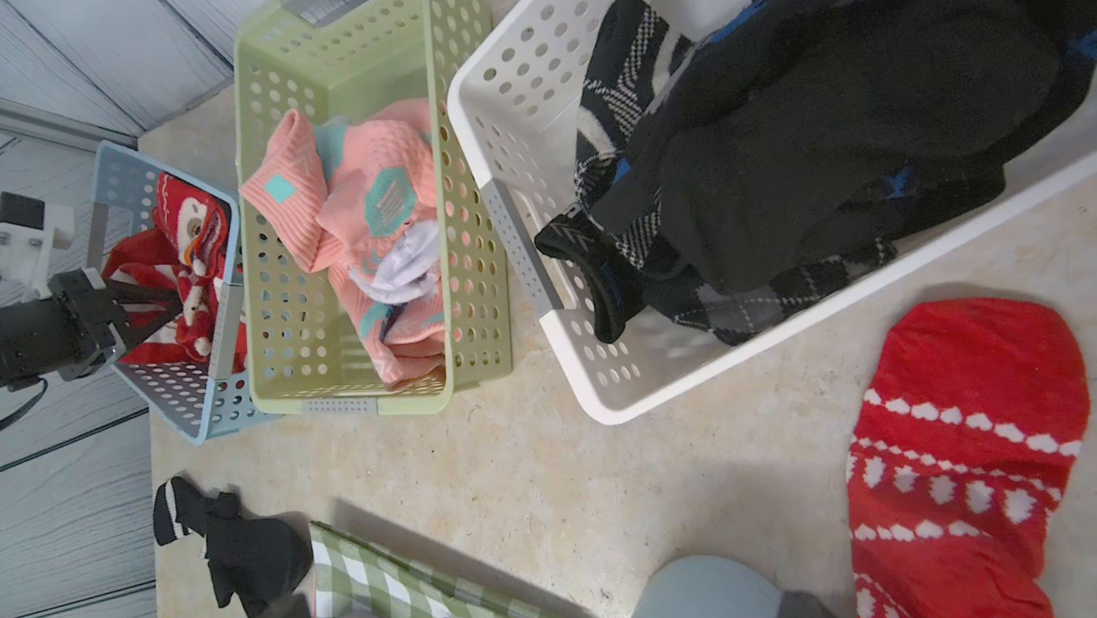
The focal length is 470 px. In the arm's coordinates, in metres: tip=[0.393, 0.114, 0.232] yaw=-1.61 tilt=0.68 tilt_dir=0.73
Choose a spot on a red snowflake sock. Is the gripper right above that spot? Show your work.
Red snowflake sock: at (973, 422)
Spot straight below the gripper: (728, 429)
Offset right in the image ≈ 0.111 m
Offset up in the image ≈ 0.014 m
Image right, in the arm's axes = (cos(yaw), sin(yaw)) = (cos(-1.61), sin(-1.61)) = (-0.039, -0.999)
Image up, in the arm's axes = (-sin(yaw), cos(yaw)) = (0.999, -0.039)
Move = offset right · image right + offset up · image up = 0.111 · (-0.039, -0.999) + 0.014 · (0.999, -0.039) = (0.010, -0.111) m
New position = tip + move = (0.393, 0.114) + (0.010, -0.111) = (0.403, 0.003) m
Length of the move = √(0.010² + (-0.111)²) = 0.111 m
Lined up (within 0.02 m)? 0.111 ≥ 0.02, so no
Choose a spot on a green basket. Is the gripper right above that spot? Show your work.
Green basket: at (384, 54)
Spot straight below the gripper: (728, 429)
Offset right in the image ≈ -0.278 m
Offset up in the image ≈ 0.274 m
Image right, in the arm's axes = (cos(yaw), sin(yaw)) = (cos(-1.61), sin(-1.61)) = (-0.039, -0.999)
Image up, in the arm's axes = (-sin(yaw), cos(yaw)) = (0.999, -0.039)
Move = offset right · image right + offset up · image up = -0.278 · (-0.039, -0.999) + 0.274 · (0.999, -0.039) = (0.285, 0.267) m
New position = tip + move = (0.393, 0.114) + (0.285, 0.267) = (0.678, 0.381) m
Length of the move = √(0.285² + 0.267²) = 0.391 m
Lined up (within 0.02 m)? 0.391 ≥ 0.02, so no
